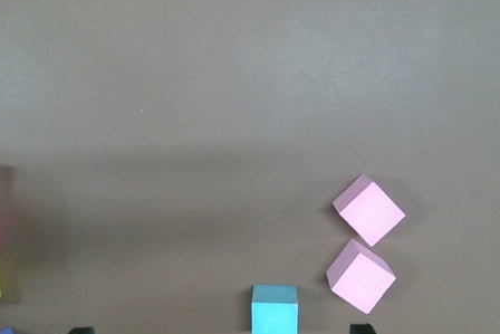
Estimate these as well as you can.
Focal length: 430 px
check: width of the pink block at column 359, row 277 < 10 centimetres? yes
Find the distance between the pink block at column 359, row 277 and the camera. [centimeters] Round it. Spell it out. fifty-six centimetres
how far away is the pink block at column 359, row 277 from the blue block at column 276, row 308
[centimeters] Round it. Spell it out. twelve centimetres
